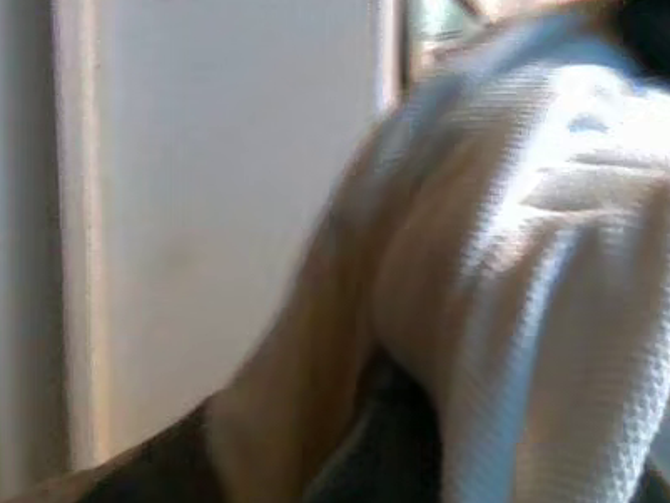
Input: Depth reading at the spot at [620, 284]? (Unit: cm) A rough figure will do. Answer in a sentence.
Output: I'd estimate 6 cm.
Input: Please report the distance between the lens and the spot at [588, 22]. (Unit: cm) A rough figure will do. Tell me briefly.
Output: 10 cm or so.
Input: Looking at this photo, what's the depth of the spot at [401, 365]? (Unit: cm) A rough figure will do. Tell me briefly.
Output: Close to 7 cm.
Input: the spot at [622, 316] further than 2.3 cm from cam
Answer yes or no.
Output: yes
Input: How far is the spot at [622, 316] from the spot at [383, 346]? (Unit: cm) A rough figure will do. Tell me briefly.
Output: About 3 cm apart.
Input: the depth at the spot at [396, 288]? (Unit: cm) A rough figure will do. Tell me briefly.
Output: Somewhere near 7 cm.
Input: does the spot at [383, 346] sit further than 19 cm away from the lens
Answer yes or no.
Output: no
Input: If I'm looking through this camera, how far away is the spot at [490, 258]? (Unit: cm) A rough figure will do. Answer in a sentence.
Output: I'd estimate 6 cm.
